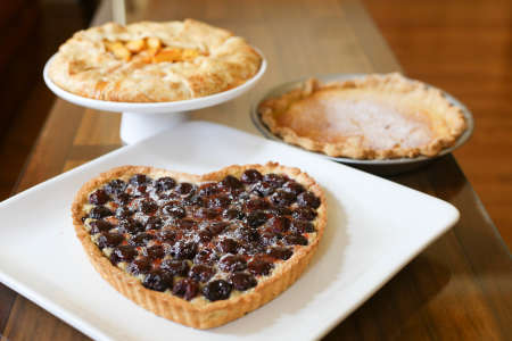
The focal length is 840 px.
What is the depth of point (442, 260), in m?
0.845
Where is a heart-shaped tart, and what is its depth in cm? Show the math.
Location: (201, 235)
Endpoints: (79, 238), (322, 233)
Span in pixels = sqrt((322 - 79)^2 + (238 - 233)^2) = 243 px
Real span ≈ 23.4 cm
Depth = focal length * real span / span in pixels = 840 * 23.4 / 243 = 80.9 cm
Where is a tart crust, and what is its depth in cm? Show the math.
Location: (199, 306)
Endpoints: (85, 251), (311, 256)
Span in pixels = sqrt((311 - 85)^2 + (256 - 251)^2) = 226 px
Real span ≈ 20.1 cm
Depth = focal length * real span / span in pixels = 840 * 20.1 / 226 = 74.7 cm
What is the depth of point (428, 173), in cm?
98.5
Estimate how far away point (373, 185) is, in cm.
90.0
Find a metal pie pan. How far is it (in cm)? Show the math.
Location: (364, 163)
Endpoints: (250, 110), (457, 147)
Span in pixels = sqrt((457 - 250)^2 + (147 - 110)^2) = 210 px
Real span ≈ 24.1 cm
Depth = focal length * real span / span in pixels = 840 * 24.1 / 210 = 96.4 cm
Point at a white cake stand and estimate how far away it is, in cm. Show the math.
Location: (153, 113)
Endpoints: (57, 94), (257, 81)
Span in pixels = sqrt((257 - 57)^2 + (94 - 81)^2) = 200 px
Real span ≈ 24.6 cm
Depth = focal length * real span / span in pixels = 840 * 24.6 / 200 = 103.3 cm
